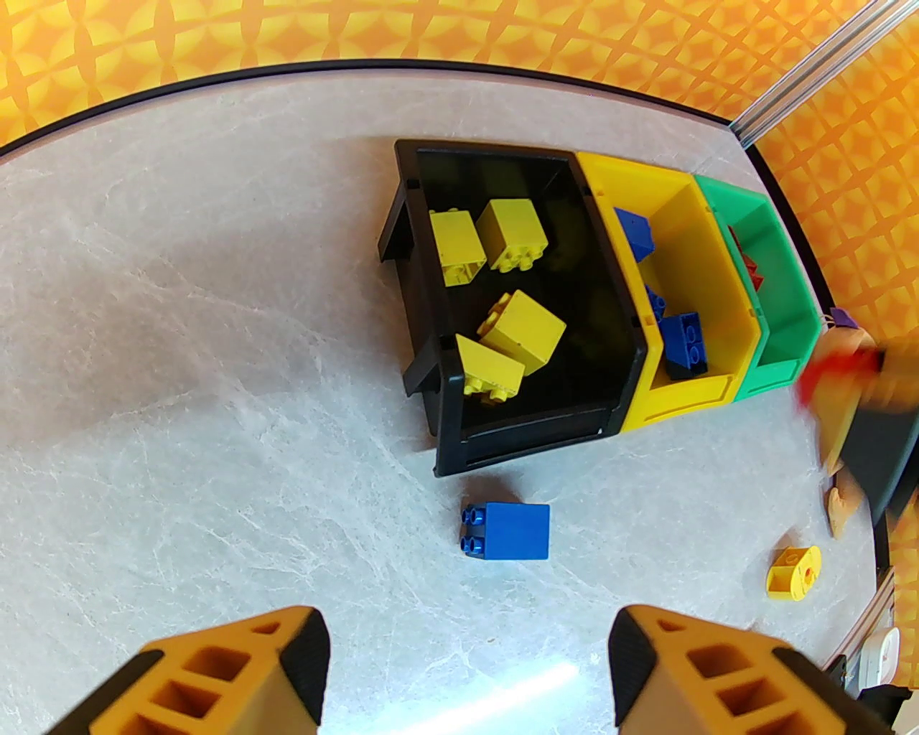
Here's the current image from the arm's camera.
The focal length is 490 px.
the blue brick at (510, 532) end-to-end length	49 mm.
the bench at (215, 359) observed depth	255 mm.
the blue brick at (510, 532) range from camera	251 mm.
